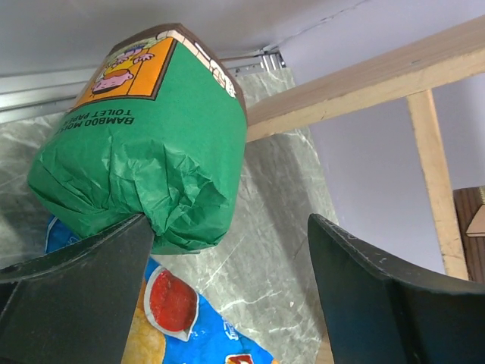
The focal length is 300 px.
Operator: If the green roll were pushed sideways toward the image's middle, would it go left or right?
[1] left
[2] right
Robot: 2
Operator: The green roll would fall on which page of a book spread, right or left, if the image is printed mirrored?
[1] left
[2] right
Robot: 2
